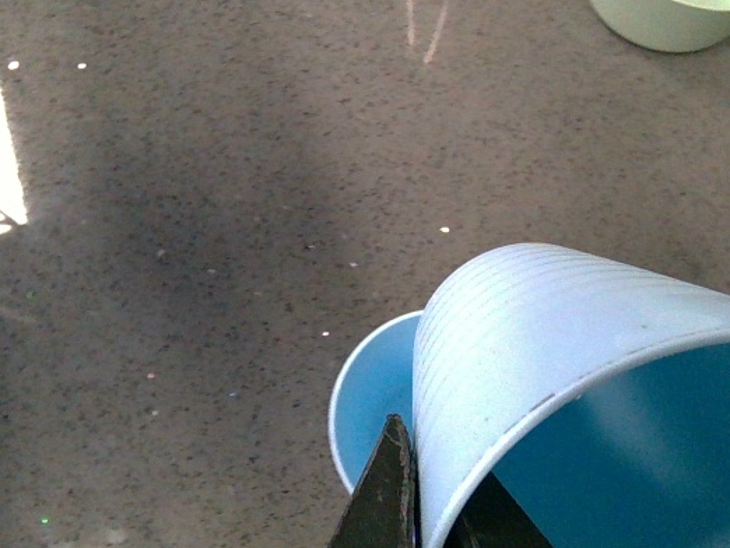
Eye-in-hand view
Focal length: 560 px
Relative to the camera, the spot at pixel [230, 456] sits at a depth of 24.5 centimetres.
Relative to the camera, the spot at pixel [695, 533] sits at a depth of 12.0 centimetres.
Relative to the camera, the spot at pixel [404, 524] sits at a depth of 6.8 centimetres.
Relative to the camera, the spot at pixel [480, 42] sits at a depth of 34.1 centimetres.
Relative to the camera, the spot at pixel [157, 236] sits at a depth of 28.1 centimetres.
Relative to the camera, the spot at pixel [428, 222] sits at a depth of 29.3 centimetres.
